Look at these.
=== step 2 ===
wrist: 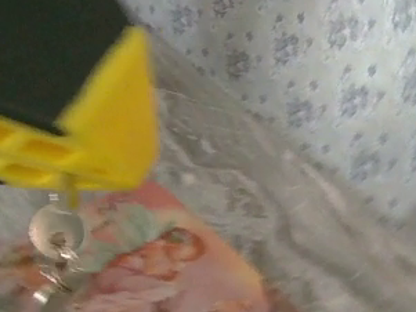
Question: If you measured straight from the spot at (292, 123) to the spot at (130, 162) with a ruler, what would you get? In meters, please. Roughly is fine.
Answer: 0.61

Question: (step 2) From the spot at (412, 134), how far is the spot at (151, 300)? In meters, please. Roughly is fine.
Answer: 0.41

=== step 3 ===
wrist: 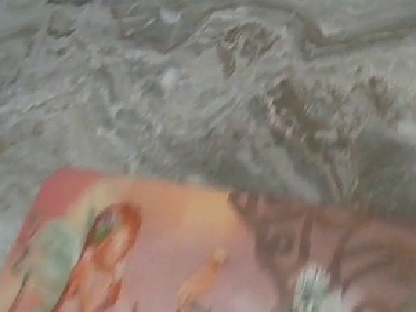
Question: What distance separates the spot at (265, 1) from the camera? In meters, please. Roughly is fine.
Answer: 0.43

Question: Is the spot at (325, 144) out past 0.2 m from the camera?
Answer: yes

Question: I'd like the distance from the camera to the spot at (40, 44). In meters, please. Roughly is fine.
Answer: 0.58

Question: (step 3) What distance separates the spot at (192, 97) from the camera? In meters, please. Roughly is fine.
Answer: 0.43

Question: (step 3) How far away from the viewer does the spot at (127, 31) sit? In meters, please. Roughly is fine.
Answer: 0.51

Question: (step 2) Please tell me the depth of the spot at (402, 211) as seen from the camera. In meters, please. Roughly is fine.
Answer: 0.67

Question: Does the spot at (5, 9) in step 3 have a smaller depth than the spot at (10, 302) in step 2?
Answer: no

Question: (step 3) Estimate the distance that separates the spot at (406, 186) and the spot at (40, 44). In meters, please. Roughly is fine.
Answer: 0.42

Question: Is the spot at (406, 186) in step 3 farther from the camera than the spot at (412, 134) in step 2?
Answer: no

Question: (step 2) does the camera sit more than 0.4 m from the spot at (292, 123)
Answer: yes

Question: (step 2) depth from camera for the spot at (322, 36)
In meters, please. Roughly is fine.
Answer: 0.68

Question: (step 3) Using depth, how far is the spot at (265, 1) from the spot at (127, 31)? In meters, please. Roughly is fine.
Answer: 0.14

